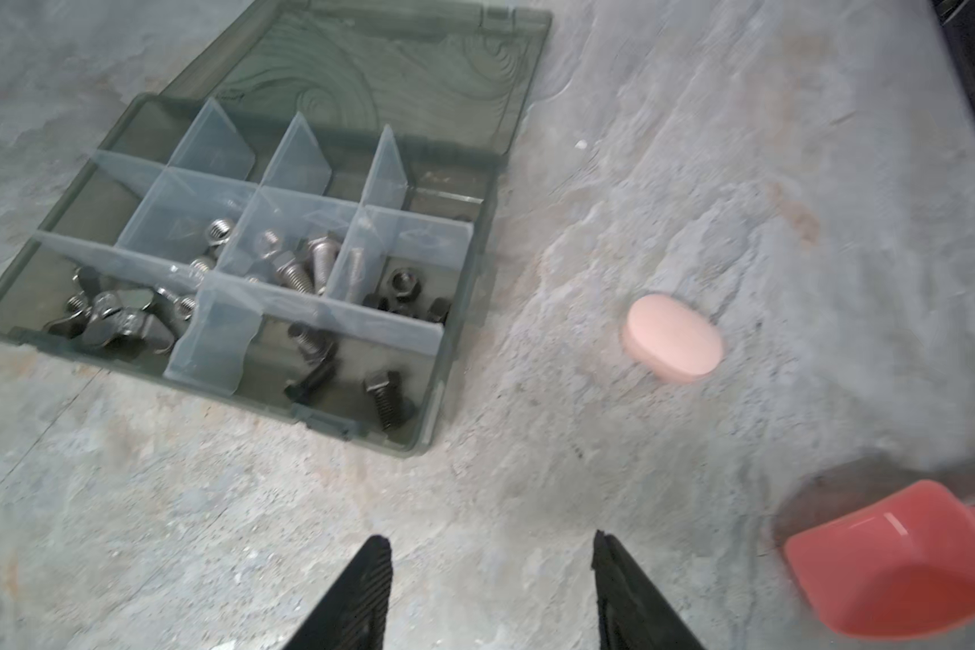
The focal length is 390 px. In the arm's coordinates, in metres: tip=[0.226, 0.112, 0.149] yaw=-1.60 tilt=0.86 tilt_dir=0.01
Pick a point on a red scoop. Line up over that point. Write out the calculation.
Red scoop: pixel (897, 568)
Spot straight below the gripper: (494, 528)
Error right in the picture ≈ 0.200 m
Error up in the picture ≈ -0.017 m
Picture right, in the arm's axes = (cos(yaw), sin(yaw)) = (cos(-1.60), sin(-1.60)) = (-0.029, -1.000)
Picture up, in the arm's axes = (-sin(yaw), cos(yaw)) = (1.000, -0.029)
Move = error right × picture right + error up × picture up = 0.200 × (-0.029, -1.000) + (-0.017) × (1.000, -0.029) = (-0.023, -0.200) m
Goal = tip + move = (0.226, 0.112) + (-0.023, -0.200) = (0.203, -0.088) m
Length of the move = √((-0.023)² + (-0.200)²) = 0.201 m
Lined up already (within 0.02 m)? 0.201 ≥ 0.02, so no
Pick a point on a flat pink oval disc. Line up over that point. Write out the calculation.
Flat pink oval disc: pixel (672, 345)
Spot straight below the gripper: (494, 528)
Error right in the picture ≈ 0.110 m
Error up in the picture ≈ 0.095 m
Picture right, in the arm's axes = (cos(yaw), sin(yaw)) = (cos(-1.60), sin(-1.60)) = (-0.029, -1.000)
Picture up, in the arm's axes = (-sin(yaw), cos(yaw)) = (1.000, -0.029)
Move = error right × picture right + error up × picture up = 0.110 × (-0.029, -1.000) + 0.095 × (1.000, -0.029) = (0.092, -0.113) m
Goal = tip + move = (0.226, 0.112) + (0.092, -0.113) = (0.318, -0.001) m
Length of the move = √(0.092² + (-0.113)²) = 0.146 m
Lined up already (within 0.02 m)? 0.146 ≥ 0.02, so no
